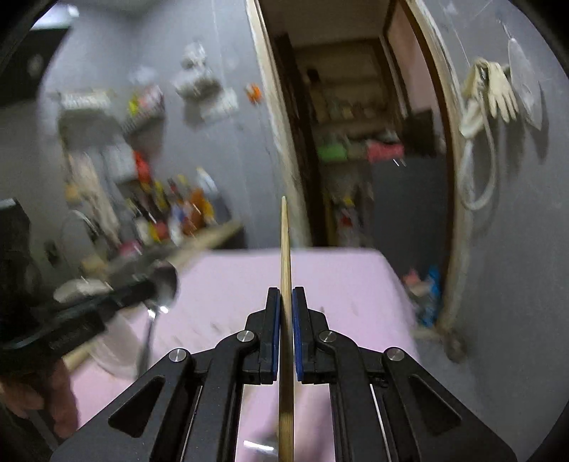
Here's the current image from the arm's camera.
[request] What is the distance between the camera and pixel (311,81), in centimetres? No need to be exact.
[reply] About 166 centimetres
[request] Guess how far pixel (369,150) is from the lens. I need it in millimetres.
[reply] About 1607 millimetres
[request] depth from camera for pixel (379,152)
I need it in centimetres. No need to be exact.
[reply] About 153 centimetres
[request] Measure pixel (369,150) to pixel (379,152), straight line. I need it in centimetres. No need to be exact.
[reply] About 11 centimetres
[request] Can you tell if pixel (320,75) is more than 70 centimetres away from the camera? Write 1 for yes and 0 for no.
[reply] 1
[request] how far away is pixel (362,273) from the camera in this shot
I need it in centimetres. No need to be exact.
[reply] About 37 centimetres
